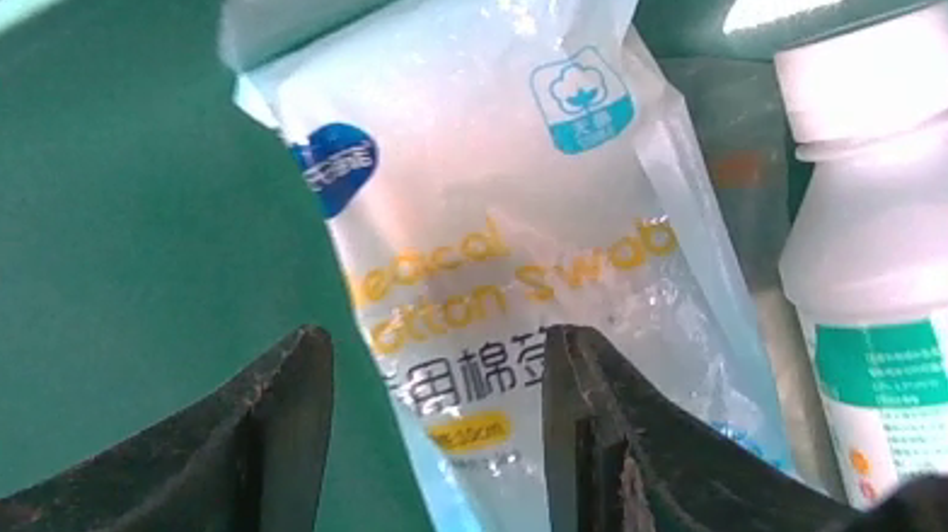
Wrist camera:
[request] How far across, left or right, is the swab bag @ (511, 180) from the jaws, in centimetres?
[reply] right by 1.3
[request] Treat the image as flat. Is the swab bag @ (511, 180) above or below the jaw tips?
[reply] above
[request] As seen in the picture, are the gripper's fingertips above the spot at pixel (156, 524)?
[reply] yes
